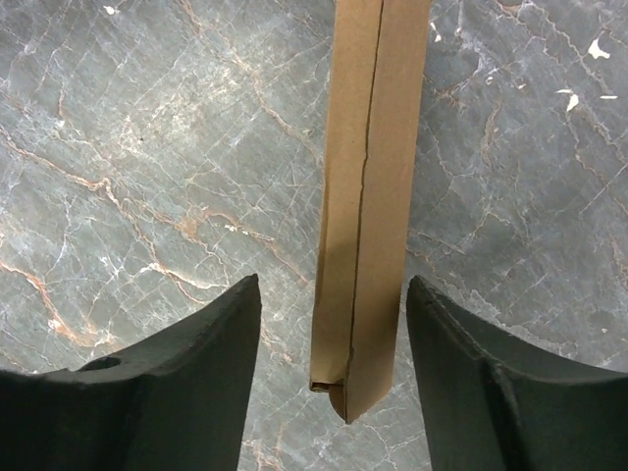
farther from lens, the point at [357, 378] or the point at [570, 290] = point at [570, 290]
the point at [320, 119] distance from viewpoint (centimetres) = 20.4
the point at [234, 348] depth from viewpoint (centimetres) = 11.3
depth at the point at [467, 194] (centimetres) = 20.8
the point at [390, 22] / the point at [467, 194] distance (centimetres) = 11.9
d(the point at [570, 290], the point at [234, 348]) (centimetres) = 18.7
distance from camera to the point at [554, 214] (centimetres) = 20.7
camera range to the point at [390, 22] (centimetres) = 11.0
